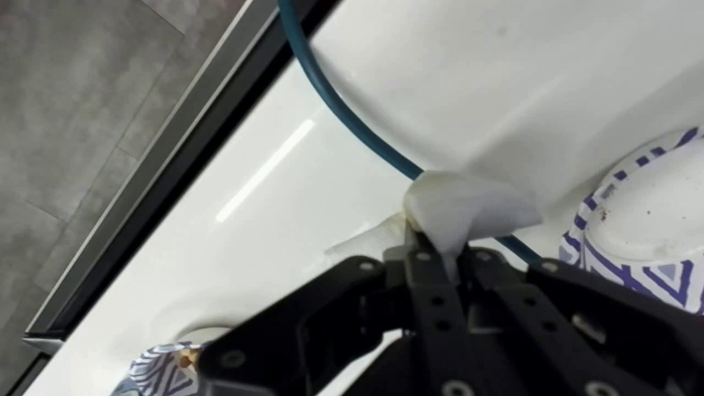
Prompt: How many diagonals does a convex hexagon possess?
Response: A convex hexagon possesses nine diagonals.

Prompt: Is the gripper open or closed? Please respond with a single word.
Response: Closed

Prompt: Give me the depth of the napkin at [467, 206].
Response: 15.1 cm

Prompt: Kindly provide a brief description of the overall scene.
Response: A black mechanical device reaches over a glossy white surface, where a crumpled piece of white paper or cloth lies across a dark teal cable. Partially visible dishes with blue and white patterns appear at the right and lower left. Beyond the dark edge of the surface, a grey floor can be seen.

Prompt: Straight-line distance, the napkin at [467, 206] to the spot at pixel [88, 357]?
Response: 44.0 cm

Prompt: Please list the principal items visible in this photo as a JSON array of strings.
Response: ["black robotic gripper", "crumpled white tissue or napkin", "dark teal cable", "white glossy surface", "patterned dish at right", "patterned dish at lower left", "grey floor"]

